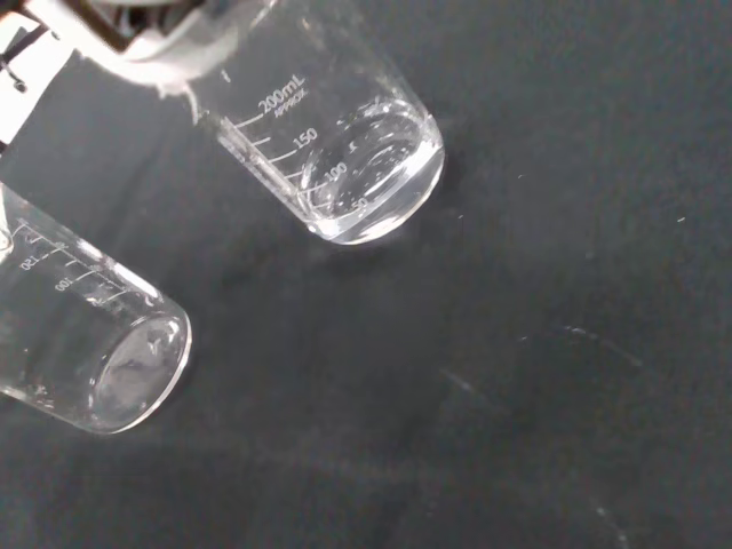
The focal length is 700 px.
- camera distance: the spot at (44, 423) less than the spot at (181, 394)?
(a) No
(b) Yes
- a
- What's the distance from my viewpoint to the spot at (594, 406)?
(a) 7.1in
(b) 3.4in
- a
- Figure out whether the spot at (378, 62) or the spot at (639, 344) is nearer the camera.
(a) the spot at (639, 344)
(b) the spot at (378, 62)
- a
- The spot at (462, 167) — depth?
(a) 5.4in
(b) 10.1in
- b
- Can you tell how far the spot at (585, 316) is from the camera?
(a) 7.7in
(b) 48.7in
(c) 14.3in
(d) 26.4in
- a
